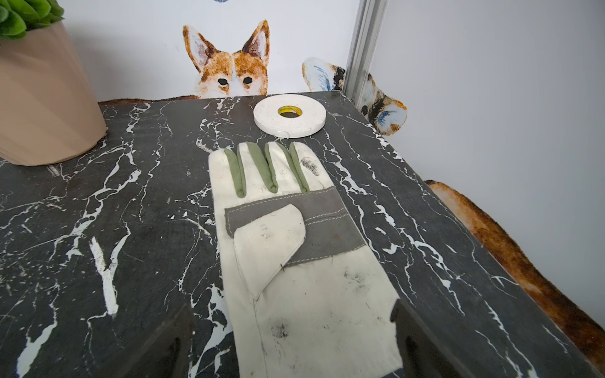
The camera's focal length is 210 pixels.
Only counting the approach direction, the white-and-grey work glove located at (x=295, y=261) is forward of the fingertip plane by 78 millimeters.
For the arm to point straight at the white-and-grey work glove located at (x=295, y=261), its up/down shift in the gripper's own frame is 46 millimeters down.
